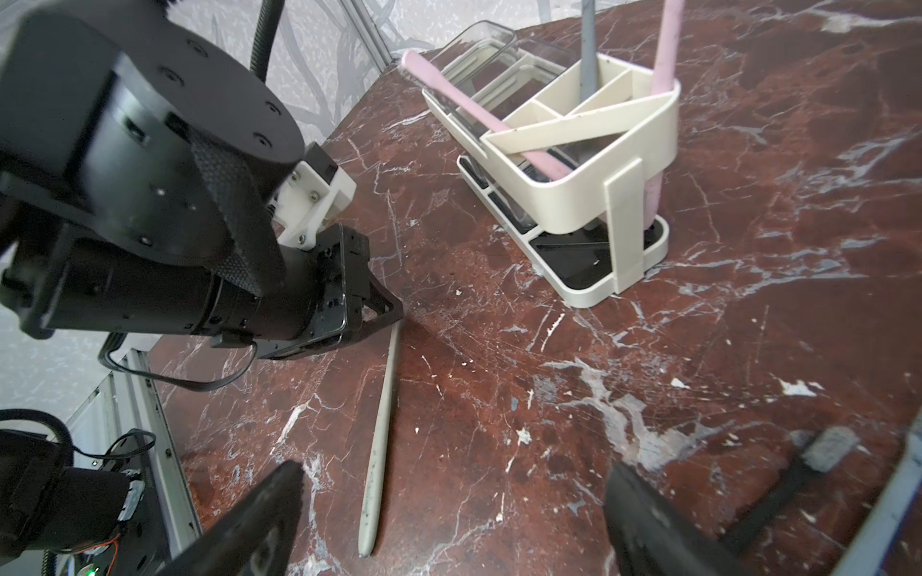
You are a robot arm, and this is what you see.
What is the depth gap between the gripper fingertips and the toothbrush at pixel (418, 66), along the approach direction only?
about 14.3 centimetres
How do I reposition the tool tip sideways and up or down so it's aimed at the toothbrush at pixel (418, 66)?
left 1.9 centimetres / up 11.0 centimetres
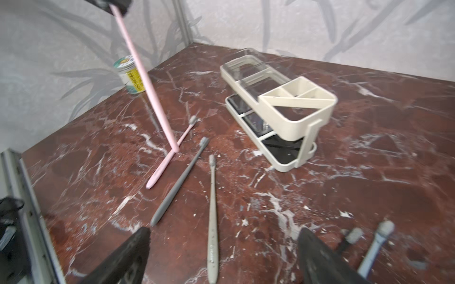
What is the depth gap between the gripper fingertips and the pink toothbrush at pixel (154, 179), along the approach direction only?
about 18.5 centimetres
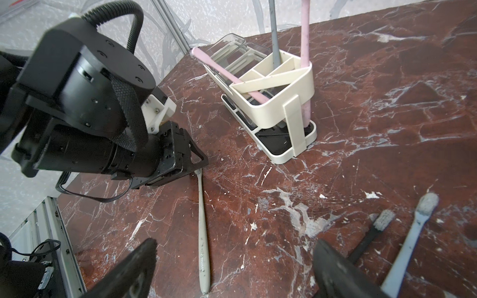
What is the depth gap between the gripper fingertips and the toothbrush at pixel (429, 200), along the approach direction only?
about 6.1 centimetres
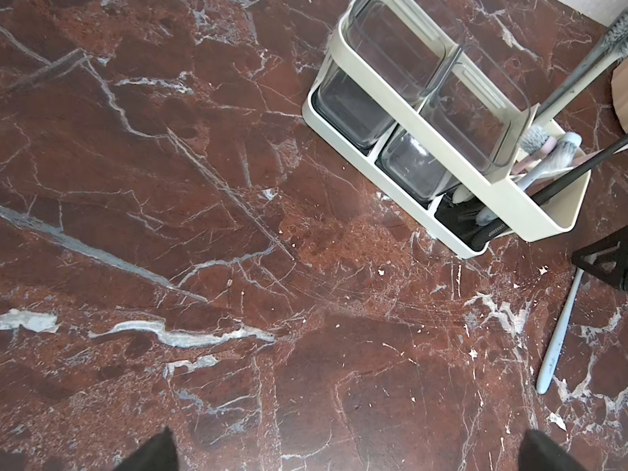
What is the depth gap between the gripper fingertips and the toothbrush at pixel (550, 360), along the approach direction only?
about 23.4 centimetres
